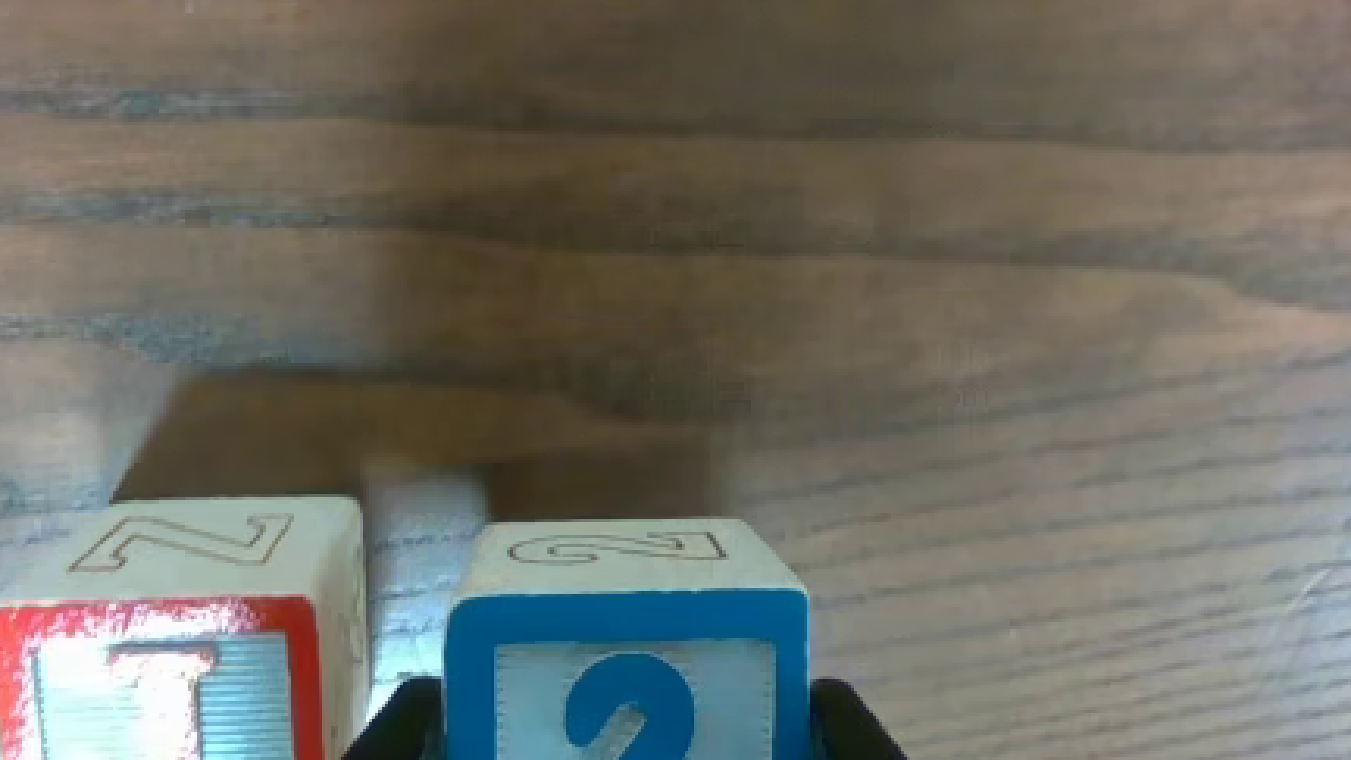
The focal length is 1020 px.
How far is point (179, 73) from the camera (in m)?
0.111
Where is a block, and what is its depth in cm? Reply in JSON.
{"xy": [627, 636], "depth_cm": 7.9}
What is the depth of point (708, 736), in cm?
8.0
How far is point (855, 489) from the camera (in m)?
0.129
